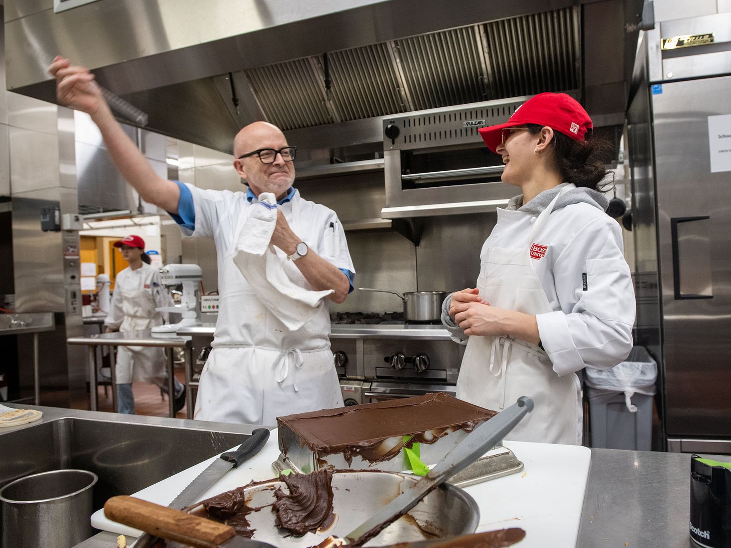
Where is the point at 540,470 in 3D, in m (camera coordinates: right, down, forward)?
(0.30, 0.33, 0.85)

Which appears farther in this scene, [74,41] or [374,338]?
[374,338]

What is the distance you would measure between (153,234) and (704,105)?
40.2ft

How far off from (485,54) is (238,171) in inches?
64.9

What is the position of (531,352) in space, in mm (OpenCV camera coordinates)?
(442, 209, 1334)

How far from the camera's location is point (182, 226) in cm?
183

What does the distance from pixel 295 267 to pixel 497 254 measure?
0.71 meters

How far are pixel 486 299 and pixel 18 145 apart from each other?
543 centimetres

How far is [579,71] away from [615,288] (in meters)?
1.94

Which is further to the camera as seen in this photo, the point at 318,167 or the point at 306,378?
the point at 318,167

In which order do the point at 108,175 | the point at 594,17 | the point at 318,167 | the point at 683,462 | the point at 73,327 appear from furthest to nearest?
1. the point at 108,175
2. the point at 73,327
3. the point at 318,167
4. the point at 594,17
5. the point at 683,462

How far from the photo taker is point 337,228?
1.92 m

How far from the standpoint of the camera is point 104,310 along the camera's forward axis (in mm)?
8227

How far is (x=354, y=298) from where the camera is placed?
3.67 m

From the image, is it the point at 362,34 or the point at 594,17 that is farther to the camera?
the point at 594,17

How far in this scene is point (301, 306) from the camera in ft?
5.50

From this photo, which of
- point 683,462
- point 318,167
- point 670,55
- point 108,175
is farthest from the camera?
point 108,175

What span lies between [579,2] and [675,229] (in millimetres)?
1013

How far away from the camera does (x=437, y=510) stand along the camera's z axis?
1.96 feet

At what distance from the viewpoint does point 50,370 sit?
493cm

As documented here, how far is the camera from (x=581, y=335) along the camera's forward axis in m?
1.21

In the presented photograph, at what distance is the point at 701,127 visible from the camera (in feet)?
6.63

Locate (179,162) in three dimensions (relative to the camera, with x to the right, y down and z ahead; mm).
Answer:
(-1704, -1025, 4590)
